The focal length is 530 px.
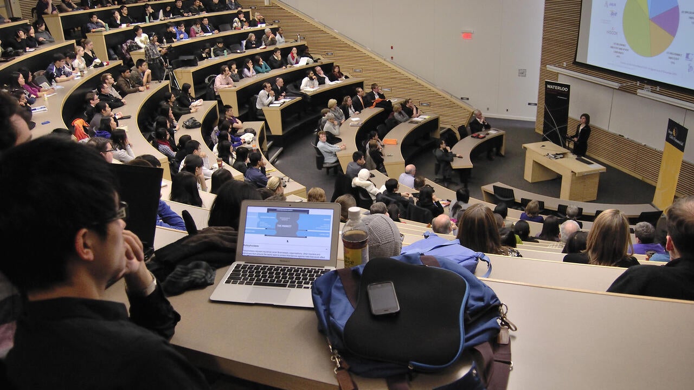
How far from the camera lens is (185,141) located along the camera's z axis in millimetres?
7250

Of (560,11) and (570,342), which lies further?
(560,11)

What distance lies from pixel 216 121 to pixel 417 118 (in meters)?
4.22

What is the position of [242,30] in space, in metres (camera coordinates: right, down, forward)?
(-2.55, -4.00, 12.84)

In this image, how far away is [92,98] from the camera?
7727 mm

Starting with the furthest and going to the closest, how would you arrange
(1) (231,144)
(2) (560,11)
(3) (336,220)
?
(2) (560,11)
(1) (231,144)
(3) (336,220)

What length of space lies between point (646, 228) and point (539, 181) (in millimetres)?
5047

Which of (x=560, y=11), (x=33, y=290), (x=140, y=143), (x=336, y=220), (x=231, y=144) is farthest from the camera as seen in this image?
(x=560, y=11)

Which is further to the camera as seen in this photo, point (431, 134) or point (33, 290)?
point (431, 134)

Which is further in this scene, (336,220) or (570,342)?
(336,220)

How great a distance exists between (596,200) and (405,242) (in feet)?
22.9

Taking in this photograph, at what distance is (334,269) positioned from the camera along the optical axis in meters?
1.80

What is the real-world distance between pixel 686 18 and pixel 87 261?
9271 millimetres

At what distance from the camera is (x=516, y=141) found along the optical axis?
11.9 m

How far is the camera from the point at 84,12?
1043 centimetres

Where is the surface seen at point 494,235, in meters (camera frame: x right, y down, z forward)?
(0.96, 0.26, 3.43)

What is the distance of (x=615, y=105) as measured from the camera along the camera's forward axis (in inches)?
386

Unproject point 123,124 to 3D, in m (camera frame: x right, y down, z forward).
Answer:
(-3.13, -0.99, 7.40)

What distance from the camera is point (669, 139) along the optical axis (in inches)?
307

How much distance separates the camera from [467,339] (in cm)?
140

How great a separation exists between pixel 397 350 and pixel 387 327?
77 mm

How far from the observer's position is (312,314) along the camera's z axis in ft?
5.31

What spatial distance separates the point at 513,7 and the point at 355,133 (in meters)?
5.70
